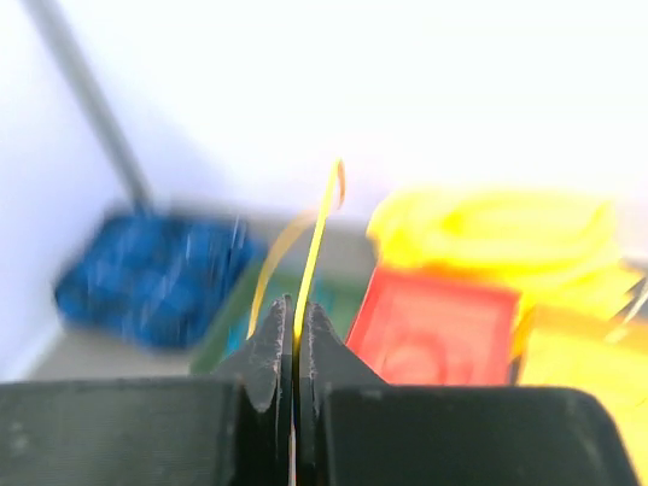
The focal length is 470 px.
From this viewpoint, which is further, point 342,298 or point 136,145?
point 136,145

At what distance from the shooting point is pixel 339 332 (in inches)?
26.13

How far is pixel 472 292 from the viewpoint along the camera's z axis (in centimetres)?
61.0

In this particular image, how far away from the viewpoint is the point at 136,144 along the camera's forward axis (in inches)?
33.86

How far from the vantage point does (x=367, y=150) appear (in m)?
0.70

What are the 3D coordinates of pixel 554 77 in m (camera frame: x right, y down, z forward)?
(0.260, -0.186, 0.544)

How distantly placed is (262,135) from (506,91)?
359 millimetres

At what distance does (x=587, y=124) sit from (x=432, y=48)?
20.3 cm

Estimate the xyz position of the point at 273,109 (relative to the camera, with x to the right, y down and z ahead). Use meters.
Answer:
(-0.076, -0.198, 0.704)

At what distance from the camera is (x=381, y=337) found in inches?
25.05

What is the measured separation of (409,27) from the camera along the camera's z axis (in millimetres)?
559

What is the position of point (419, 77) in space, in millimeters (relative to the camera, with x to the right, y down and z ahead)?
(118, -205, 596)

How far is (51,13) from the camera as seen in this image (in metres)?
0.70

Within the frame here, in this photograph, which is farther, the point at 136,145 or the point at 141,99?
the point at 136,145

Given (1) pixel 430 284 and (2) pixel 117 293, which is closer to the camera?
(1) pixel 430 284

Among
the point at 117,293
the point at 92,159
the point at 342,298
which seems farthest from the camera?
the point at 92,159

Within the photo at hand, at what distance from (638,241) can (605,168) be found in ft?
0.44

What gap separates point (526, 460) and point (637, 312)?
708 mm

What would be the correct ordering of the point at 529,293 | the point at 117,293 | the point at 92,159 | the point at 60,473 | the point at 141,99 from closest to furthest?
the point at 60,473 → the point at 529,293 → the point at 117,293 → the point at 141,99 → the point at 92,159

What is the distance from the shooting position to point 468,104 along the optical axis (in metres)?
0.60

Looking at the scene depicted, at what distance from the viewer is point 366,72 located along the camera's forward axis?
61.6cm

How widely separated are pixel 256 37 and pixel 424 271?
38.5 cm

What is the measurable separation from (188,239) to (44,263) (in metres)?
0.24
